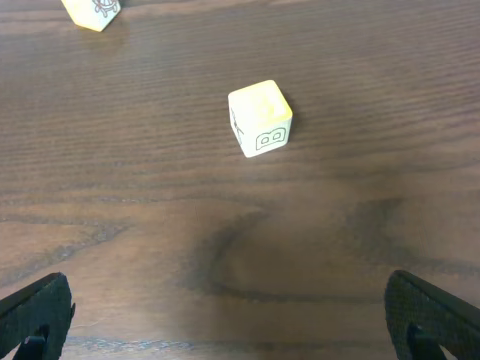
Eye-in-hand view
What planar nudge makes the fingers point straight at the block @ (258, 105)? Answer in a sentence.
The gripper is lined up with the block @ (258, 105) once it moves 0.8 inches right and 1.2 inches up.

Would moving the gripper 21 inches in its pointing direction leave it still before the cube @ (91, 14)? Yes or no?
No

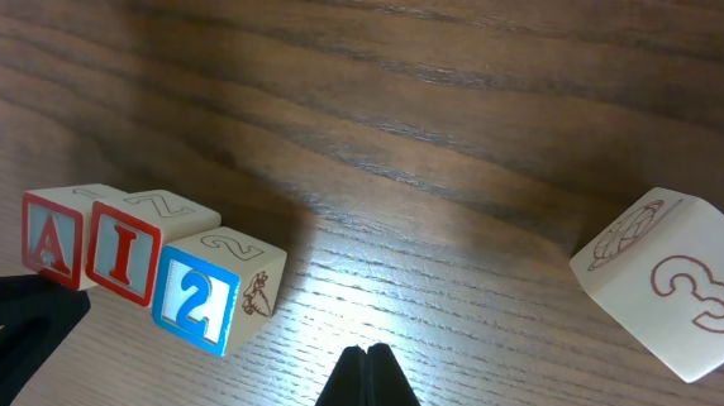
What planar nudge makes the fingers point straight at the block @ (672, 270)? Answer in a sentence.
The gripper is lined up with the block @ (672, 270) once it moves 2.6 inches right and 1.0 inches up.

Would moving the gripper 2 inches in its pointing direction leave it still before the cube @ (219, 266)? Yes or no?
No

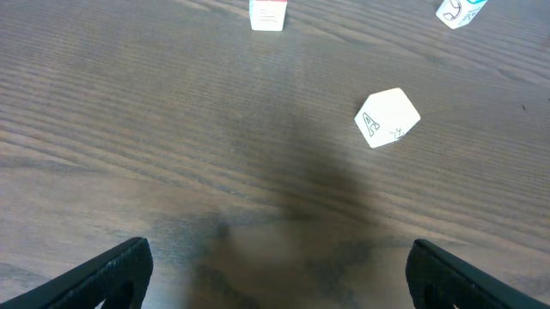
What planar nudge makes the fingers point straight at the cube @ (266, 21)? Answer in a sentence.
The gripper is lined up with the cube @ (266, 21) once it moves 0.4 inches left and 2.8 inches up.

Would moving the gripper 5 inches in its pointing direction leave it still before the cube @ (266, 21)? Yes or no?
Yes

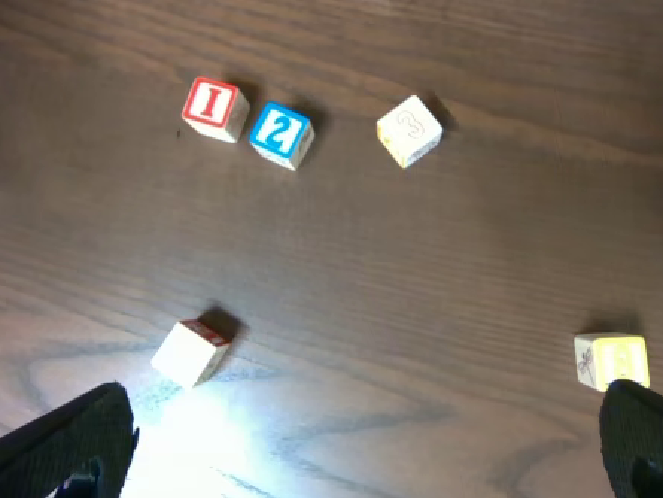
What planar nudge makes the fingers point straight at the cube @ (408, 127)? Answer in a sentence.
The gripper is lined up with the cube @ (408, 127) once it moves 1.2 inches right and 0.4 inches up.

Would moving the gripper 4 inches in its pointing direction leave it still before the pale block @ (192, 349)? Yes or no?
Yes

